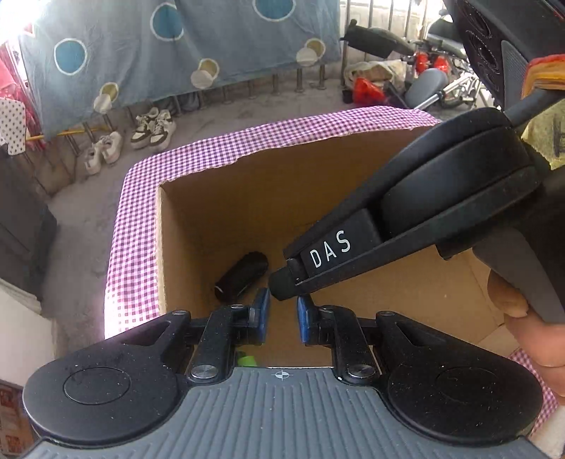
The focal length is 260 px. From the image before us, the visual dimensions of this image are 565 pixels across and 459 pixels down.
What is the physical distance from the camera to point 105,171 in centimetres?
109.0

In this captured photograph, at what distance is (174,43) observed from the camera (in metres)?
0.94

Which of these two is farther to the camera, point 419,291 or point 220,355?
point 419,291

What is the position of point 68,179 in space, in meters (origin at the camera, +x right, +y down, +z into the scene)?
(-1.177, -0.291, 1.078)

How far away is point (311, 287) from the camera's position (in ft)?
0.35

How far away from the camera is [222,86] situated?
4.116ft

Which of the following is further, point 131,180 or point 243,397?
point 131,180

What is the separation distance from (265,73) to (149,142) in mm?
692

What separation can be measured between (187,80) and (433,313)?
4.570ft

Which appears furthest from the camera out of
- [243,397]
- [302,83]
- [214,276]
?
[302,83]

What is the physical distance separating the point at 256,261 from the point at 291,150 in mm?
113

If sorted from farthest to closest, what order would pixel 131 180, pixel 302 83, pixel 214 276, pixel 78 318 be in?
pixel 302 83 > pixel 78 318 > pixel 131 180 > pixel 214 276

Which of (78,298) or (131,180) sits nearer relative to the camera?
(131,180)

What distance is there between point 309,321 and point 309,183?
16.5 cm

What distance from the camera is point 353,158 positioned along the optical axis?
23.5 cm

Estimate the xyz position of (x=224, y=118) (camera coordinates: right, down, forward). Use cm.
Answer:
(-30.4, -58.6, 124.7)

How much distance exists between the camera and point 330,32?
1082 millimetres

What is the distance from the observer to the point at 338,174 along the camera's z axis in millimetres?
245

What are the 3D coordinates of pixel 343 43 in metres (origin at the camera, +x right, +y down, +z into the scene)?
(0.338, -1.064, 1.188)

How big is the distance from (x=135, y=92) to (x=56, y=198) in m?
0.71

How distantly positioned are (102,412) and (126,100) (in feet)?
4.88

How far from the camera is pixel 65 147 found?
1.11 meters

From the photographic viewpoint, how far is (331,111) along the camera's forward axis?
49.22 inches
